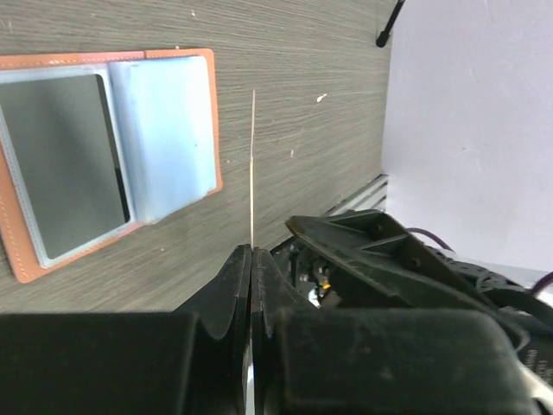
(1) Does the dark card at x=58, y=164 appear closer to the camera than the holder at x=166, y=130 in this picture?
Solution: yes
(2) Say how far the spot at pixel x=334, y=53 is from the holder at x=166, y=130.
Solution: Roughly 29.8cm in a straight line.
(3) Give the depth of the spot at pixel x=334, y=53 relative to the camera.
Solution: About 45.6cm from the camera.
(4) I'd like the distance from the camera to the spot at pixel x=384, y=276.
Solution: The camera is 18.9cm from the spot at pixel x=384, y=276.
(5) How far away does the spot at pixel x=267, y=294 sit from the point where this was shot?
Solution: Estimated at 9.3cm.
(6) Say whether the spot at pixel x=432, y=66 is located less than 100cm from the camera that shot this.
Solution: yes
